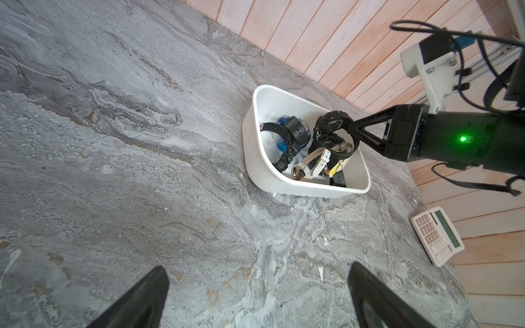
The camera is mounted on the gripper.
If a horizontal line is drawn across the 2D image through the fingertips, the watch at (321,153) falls above it.
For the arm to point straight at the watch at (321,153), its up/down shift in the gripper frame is 3 centimeters down.
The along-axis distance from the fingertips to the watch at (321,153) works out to 21 centimeters.
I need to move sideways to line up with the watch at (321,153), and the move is 10 centimeters to the right.
